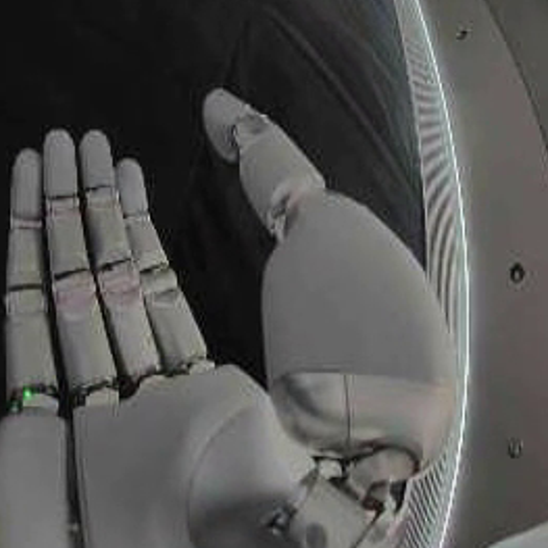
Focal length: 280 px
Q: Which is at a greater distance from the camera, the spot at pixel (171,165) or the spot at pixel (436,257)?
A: spot at pixel (436,257)
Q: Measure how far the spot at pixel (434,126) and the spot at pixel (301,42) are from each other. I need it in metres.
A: 1.301
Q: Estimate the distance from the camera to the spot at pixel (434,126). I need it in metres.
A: 1.736
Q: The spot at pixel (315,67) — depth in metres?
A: 1.002
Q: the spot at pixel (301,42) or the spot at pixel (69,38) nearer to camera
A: spot at pixel (69,38)
